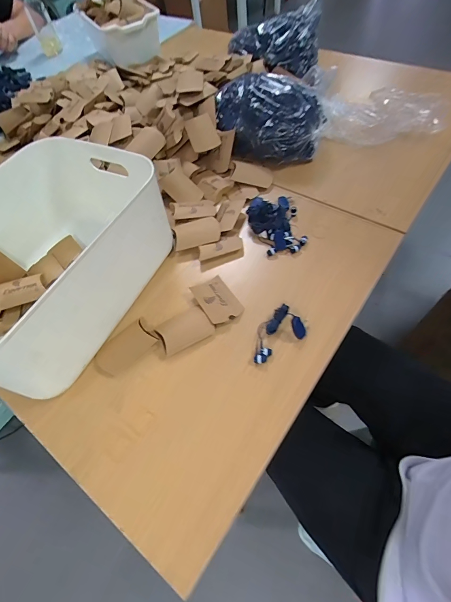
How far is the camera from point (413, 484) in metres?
0.477

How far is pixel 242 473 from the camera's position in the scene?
38.4cm

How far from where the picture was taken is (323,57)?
1018 millimetres

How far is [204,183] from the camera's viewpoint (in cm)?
66.0

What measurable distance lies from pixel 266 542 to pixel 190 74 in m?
1.341

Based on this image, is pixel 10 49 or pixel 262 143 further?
pixel 10 49

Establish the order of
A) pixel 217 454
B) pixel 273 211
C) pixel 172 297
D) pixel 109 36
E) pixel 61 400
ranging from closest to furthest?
pixel 217 454, pixel 61 400, pixel 172 297, pixel 273 211, pixel 109 36

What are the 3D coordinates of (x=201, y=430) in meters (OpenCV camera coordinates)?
(-0.032, 0.170, 0.413)

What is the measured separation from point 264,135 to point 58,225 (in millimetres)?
457

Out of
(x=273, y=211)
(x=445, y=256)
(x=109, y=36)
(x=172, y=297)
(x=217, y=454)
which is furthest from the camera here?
(x=445, y=256)

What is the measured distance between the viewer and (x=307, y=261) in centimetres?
54.7

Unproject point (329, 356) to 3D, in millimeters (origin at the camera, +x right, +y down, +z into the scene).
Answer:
(147, 79, 443)

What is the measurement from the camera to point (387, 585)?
42.6cm

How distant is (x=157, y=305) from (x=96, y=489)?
26.7cm

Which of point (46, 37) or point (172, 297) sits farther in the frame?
point (46, 37)

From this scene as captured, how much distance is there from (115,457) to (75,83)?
1.005m

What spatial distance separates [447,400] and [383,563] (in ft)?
0.893

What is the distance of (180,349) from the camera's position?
18.42 inches

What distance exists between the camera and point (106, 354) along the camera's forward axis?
1.568 feet

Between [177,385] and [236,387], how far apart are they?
0.275ft

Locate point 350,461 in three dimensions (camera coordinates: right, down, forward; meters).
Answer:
(0.205, 0.263, 0.512)

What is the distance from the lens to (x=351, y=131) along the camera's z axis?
727mm

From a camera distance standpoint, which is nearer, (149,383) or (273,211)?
(149,383)
